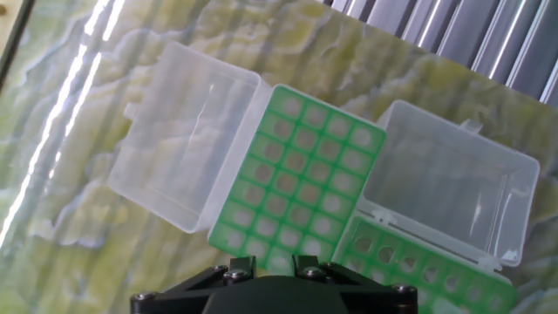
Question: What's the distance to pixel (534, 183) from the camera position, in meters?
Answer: It's 0.307 meters away.

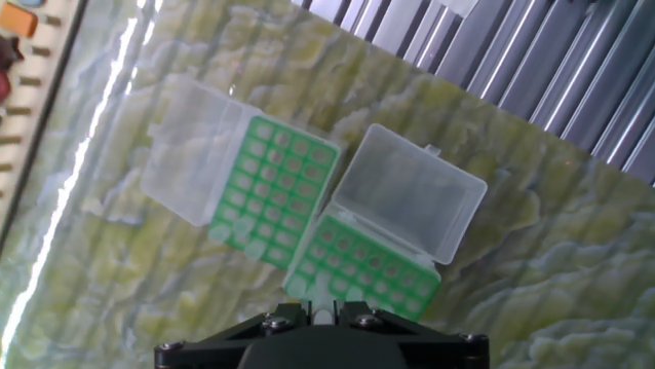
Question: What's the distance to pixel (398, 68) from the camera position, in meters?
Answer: It's 0.520 meters away.

